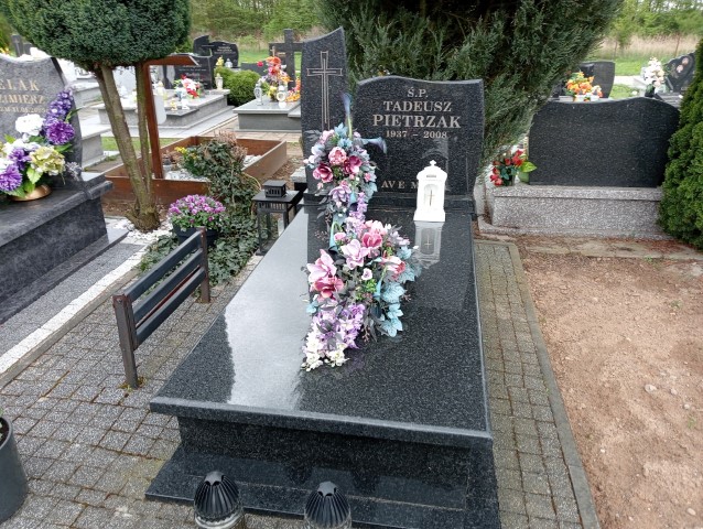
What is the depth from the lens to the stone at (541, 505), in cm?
182.8
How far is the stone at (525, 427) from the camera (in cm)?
238.5
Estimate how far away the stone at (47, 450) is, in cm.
219.0
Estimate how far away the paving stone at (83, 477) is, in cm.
193.8
